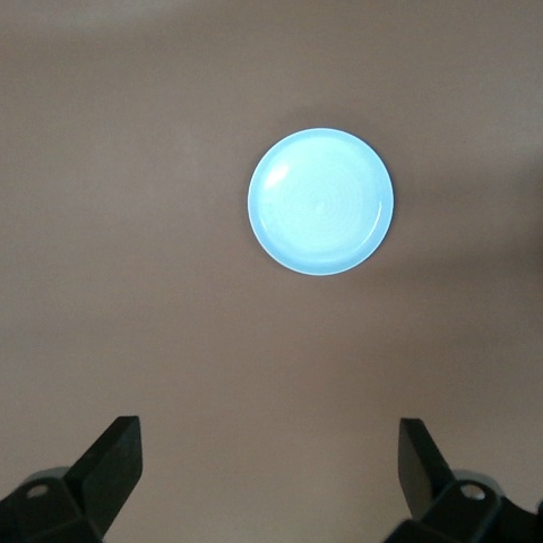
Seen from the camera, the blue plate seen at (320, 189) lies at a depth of 56.4 cm.
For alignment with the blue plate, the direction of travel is right.
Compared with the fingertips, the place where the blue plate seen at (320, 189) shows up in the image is higher.
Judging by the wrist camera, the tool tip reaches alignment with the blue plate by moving up.
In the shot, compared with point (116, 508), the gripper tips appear higher.
